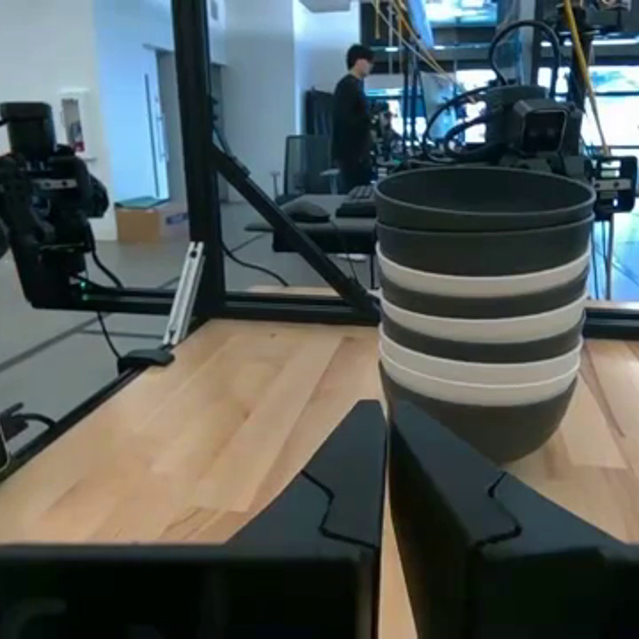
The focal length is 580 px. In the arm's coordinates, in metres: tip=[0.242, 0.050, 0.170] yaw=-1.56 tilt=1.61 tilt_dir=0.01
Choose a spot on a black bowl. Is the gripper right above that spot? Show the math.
Black bowl: at (501, 254)
Where the gripper would land: below the image
Gap right in the image ≈ 0.089 m
Gap up in the image ≈ 0.246 m
Image right, in the arm's axes = (cos(yaw), sin(yaw)) = (cos(-1.56), sin(-1.56)) = (0.011, -1.000)
Image up, in the arm's axes = (-sin(yaw), cos(yaw)) = (1.000, 0.011)
Move = gap right × image right + gap up × image up = 0.089 × (0.011, -1.000) + 0.246 × (1.000, 0.011) = (0.247, -0.086) m
Target = tip + move = (0.242, 0.050) + (0.247, -0.086) = (0.489, -0.036) m
Distance to move = √(0.247² + (-0.086)²) = 0.262 m
Lined up (within 0.02 m)? 0.262 ≥ 0.02, so no
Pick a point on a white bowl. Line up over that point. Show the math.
White bowl: at (531, 327)
Where the gripper would land: below the image
Gap right in the image ≈ 0.114 m
Gap up in the image ≈ 0.251 m
Image right, in the arm's axes = (cos(yaw), sin(yaw)) = (cos(-1.56), sin(-1.56)) = (0.011, -1.000)
Image up, in the arm's axes = (-sin(yaw), cos(yaw)) = (1.000, 0.011)
Move = gap right × image right + gap up × image up = 0.114 × (0.011, -1.000) + 0.251 × (1.000, 0.011) = (0.252, -0.111) m
Target = tip + move = (0.242, 0.050) + (0.252, -0.111) = (0.494, -0.061) m
Distance to move = √(0.252² + (-0.111)²) = 0.275 m
Lined up before the move (within 0.02 m)? 0.275 ≥ 0.02, so no
